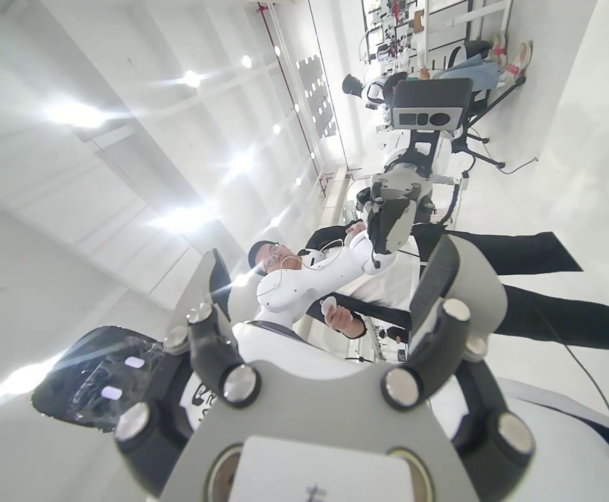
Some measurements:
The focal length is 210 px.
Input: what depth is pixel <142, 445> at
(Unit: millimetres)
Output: Estimated at 54 millimetres.
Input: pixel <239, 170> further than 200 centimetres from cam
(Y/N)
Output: Y
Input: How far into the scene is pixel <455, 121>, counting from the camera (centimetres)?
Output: Close to 20.2 centimetres.
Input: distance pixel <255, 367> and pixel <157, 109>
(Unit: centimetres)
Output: 519.8 centimetres
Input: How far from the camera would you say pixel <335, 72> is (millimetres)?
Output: 5618 millimetres, roughly.
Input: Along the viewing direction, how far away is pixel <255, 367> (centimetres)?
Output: The camera is 6.3 centimetres from pixel <255, 367>.
